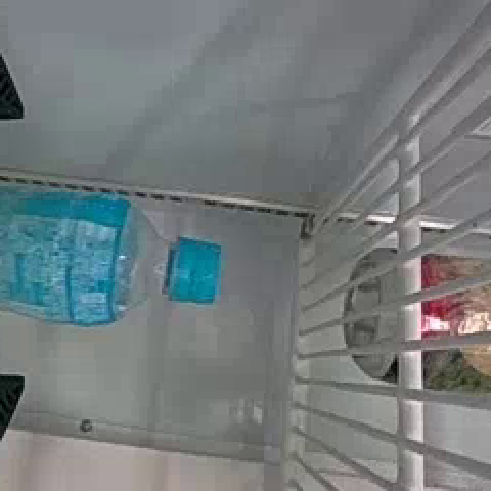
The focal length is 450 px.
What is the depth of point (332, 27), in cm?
16.8
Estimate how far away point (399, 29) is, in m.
0.17
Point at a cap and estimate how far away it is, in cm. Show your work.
Pixel: (197, 271)
Endpoints: (190, 301), (196, 239)
Size in the image = √((196 − 190)² + (301 − 239)²) = 62 px
Physical size ≈ 2.8 cm
Depth = focal length × physical size ÷ size in the image = 450 × 2.8 ÷ 62 = 20.3 cm
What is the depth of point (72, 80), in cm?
22.2
